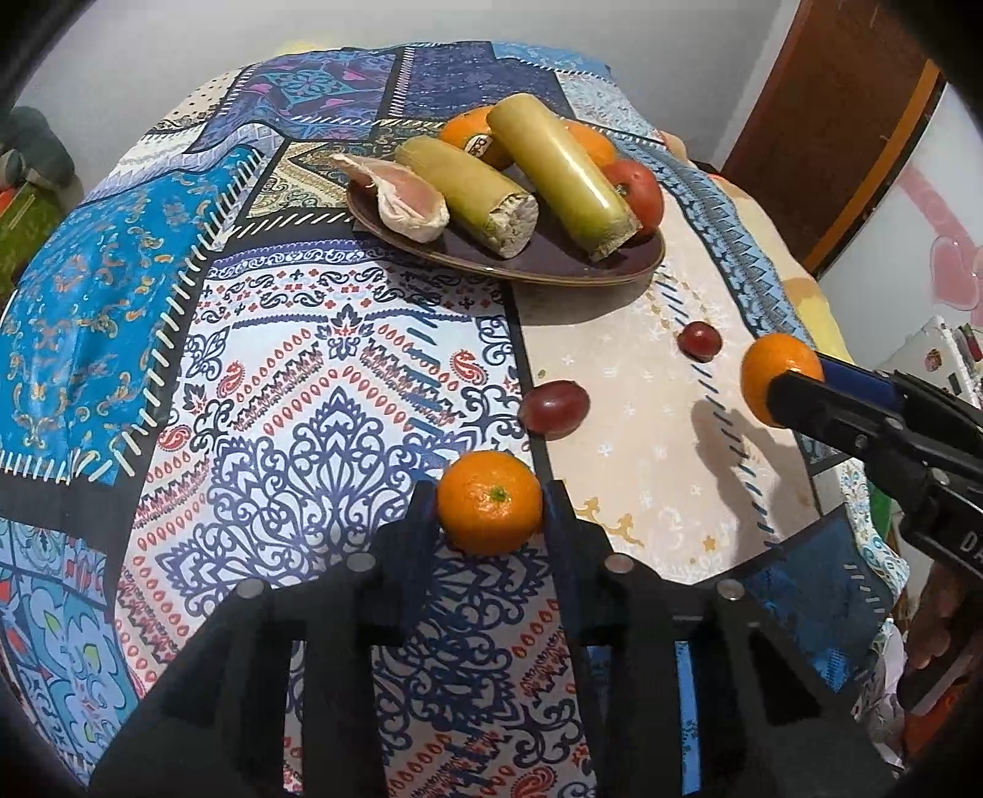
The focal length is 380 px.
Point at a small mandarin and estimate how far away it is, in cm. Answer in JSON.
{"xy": [490, 502], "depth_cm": 10.4}
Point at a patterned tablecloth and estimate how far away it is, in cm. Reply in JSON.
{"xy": [344, 393], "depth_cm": 14.3}
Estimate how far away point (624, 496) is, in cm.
13.7
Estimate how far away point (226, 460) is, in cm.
12.0
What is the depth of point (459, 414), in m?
0.146
